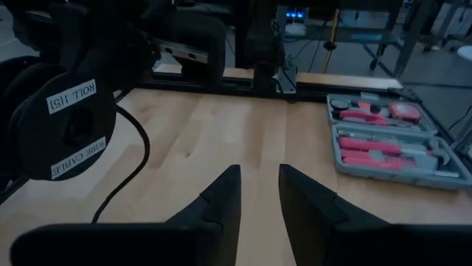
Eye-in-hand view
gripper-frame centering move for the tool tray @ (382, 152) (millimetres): right by 243, down by 122
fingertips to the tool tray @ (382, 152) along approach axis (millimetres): 288
